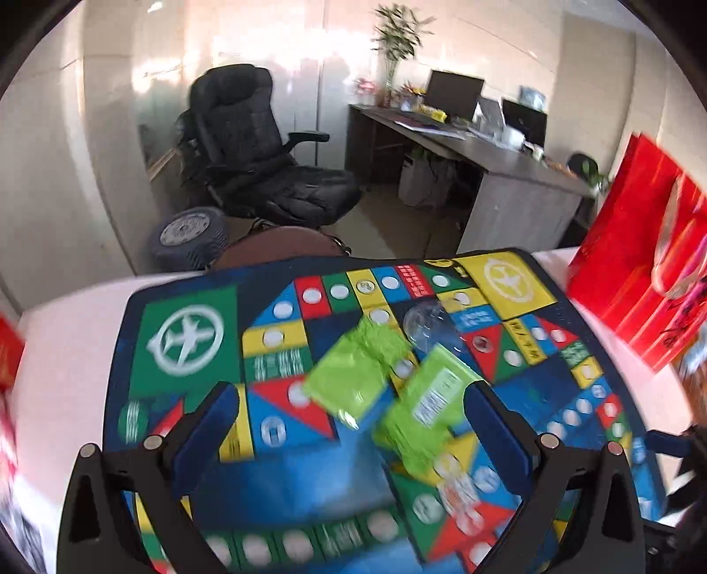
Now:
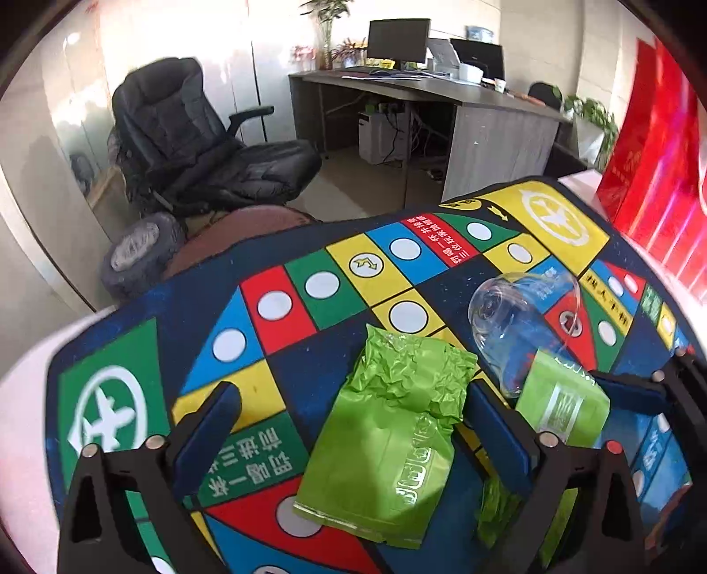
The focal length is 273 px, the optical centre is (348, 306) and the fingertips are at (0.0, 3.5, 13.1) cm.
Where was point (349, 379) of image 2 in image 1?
[345, 335]
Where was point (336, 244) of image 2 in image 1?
[352, 271]
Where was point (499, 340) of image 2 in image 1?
[426, 339]
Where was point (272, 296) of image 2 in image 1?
[311, 291]
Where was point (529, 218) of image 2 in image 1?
[483, 278]
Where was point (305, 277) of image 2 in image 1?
[331, 285]
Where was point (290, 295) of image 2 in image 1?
[321, 292]
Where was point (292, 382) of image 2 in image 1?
[314, 333]
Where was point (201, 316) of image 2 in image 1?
[268, 291]
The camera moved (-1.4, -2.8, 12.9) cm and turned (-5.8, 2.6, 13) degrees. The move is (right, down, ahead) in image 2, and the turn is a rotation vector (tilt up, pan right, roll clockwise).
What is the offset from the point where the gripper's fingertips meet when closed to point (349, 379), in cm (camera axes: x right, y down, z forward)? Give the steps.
Same point in image 1: (345, 335)
Lens distortion: small
With the camera's turn undone = (345, 335) rotated by (5.8, -2.6, -13) degrees = (336, 309)
Shift in y = 309 - 379 = -70 px
Pixels from centre = 309 - 306 = 3 px
Depth = (focal length * move down - pixels from centre * move ahead) / shift = (273 * (-2.8) - 3 * 12.9) / (-70) = (-764.4 - 38.7) / (-70) = -803.1 / (-70) = 11.5 cm
Right of the camera = (x - centre x) * depth / focal length = (349 - 348) * 11.5 / 273 = 0.0 cm
Down from the camera = (y - centre y) * depth / focal length = (379 - 306) * 11.5 / 273 = 3.1 cm
From the fingertips = (right, down, depth) - fingertips = (0.0, 3.1, 11.5) - (0.0, 3.5, 13.1) = (0.0, -0.4, -1.6) cm
Between the fingers? yes
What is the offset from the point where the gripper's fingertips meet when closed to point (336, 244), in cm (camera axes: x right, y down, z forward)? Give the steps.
Same point in image 1: (352, 271)
Lens distortion: small
With the camera's turn undone = (352, 271) rotated by (5.8, -2.6, -13) degrees = (328, 244)
Shift in x = 328 - 336 = -8 px, too small to triangulate
Depth: about 17.6 cm
Right of the camera = (x - centre x) * depth / focal length = (336 - 348) * 17.6 / 273 = -0.8 cm
Down from the camera = (y - centre y) * depth / focal length = (244 - 306) * 17.6 / 273 = -4.0 cm
From the fingertips = (right, down, depth) - fingertips = (-0.8, -4.0, 17.6) - (0.0, 3.5, 13.1) = (-0.8, -7.5, 4.5) cm
Between the fingers? no
